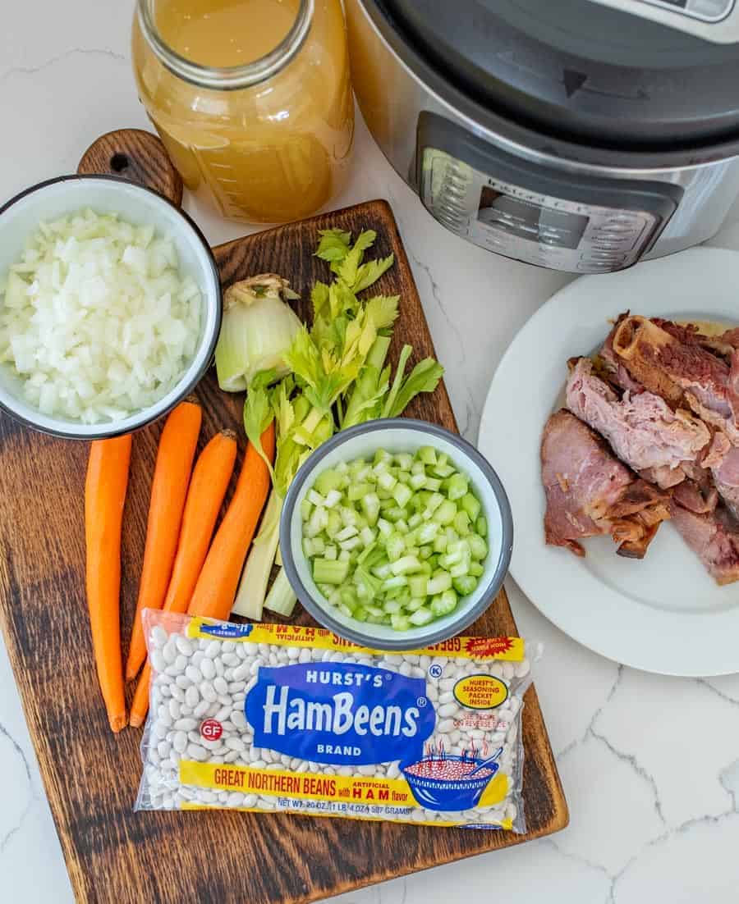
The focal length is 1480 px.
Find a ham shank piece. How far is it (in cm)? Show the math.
Location: (594, 492)
Edge pixels: (544, 425), (646, 550)
Size in pixels = √((646 − 544)² + (550 − 425)²) = 161 px
True size ≈ 9.2 cm
Depth = focal length × true size ÷ size in pixels = 1480 × 9.2 ÷ 161 = 84.6 cm
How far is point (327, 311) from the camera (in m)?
0.865
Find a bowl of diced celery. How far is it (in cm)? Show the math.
Location: (397, 534)
Edge pixels: (281, 547), (510, 520)
Size in pixels = √((510 − 281)² + (547 − 520)²) = 231 px
True size ≈ 12.6 cm
Depth = focal length × true size ÷ size in pixels = 1480 × 12.6 ÷ 231 = 80.7 cm
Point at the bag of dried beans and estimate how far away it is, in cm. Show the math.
Location: (334, 724)
Edge pixels: (149, 710), (518, 741)
Size in pixels = √((518 − 149)² + (741 − 710)²) = 370 px
True size ≈ 20.8 cm
Depth = focal length × true size ÷ size in pixels = 1480 × 20.8 ÷ 370 = 83.2 cm
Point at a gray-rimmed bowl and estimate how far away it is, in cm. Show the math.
Location: (399, 443)
Edge pixels: (359, 644), (433, 425)
Size in pixels = √((433 − 359)² + (644 − 425)²) = 231 px
True size ≈ 12.4 cm
Depth = focal length × true size ÷ size in pixels = 1480 × 12.4 ÷ 231 = 79.4 cm
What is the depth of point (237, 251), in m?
0.876
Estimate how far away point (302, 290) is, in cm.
87.8
